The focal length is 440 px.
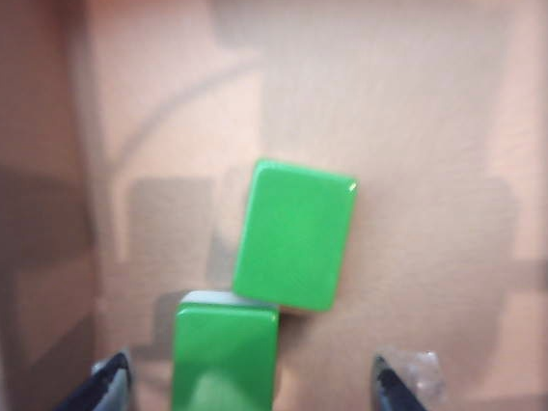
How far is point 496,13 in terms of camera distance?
5.73 inches

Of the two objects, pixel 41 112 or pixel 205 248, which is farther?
pixel 205 248

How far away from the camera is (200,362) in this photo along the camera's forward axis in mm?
137

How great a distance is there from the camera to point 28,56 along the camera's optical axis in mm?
127

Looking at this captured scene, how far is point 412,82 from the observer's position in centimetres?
14.9

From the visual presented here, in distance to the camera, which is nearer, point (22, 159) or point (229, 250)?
point (22, 159)

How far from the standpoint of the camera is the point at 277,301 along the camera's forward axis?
135 mm

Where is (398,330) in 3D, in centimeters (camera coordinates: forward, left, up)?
(15.9, -4.5, -4.5)

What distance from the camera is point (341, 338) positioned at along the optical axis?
0.523 ft

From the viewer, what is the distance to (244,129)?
15.2 cm

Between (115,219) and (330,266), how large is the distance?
78mm

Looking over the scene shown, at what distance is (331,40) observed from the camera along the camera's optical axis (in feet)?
0.485

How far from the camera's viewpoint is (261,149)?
0.153 m

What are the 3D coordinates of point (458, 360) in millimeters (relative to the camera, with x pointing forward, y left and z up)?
(160, -68, -57)

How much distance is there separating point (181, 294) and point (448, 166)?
0.105 m

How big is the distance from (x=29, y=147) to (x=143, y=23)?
57 millimetres

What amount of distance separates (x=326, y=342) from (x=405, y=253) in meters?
0.043

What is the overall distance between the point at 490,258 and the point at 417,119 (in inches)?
2.23

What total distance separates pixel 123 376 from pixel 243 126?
88 mm

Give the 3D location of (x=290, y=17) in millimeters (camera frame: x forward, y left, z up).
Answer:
(147, -6, 63)
